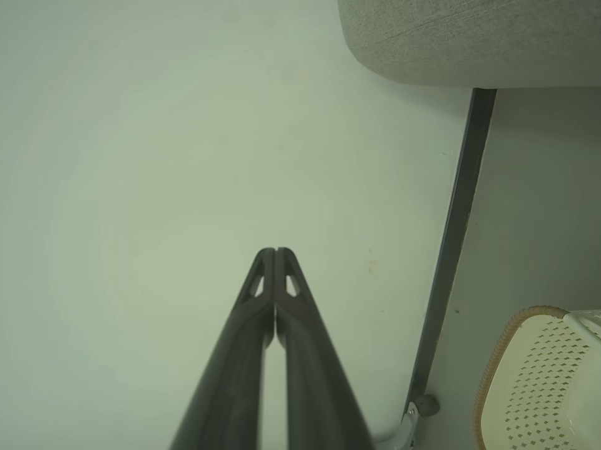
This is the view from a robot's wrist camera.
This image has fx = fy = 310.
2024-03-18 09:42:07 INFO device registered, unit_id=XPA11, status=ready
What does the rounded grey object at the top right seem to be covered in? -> Woven fabric
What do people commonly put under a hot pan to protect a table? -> A trivet
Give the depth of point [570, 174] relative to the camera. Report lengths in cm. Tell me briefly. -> 44.8 cm or so.
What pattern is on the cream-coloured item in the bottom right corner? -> Rows of small holes
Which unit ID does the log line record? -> XPA11
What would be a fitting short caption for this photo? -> Gripper over a bare pale surface
